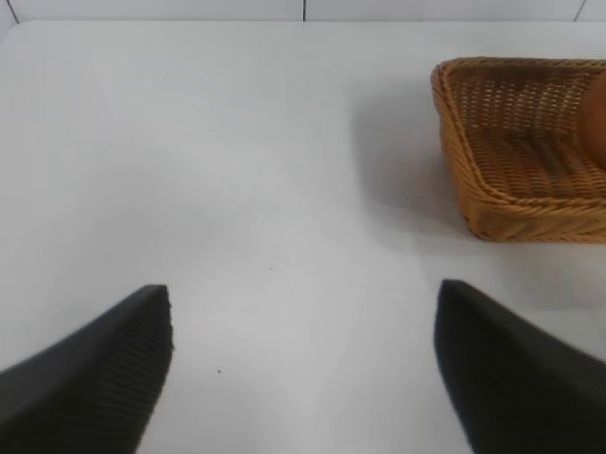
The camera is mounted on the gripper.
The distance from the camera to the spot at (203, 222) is 17.3 in.
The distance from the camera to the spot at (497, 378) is 3.6 in.
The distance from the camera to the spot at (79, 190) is 18.0 in.
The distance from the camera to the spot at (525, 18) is 27.2 in.
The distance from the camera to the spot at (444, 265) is 16.5 in.
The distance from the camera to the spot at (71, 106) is 21.0 in.
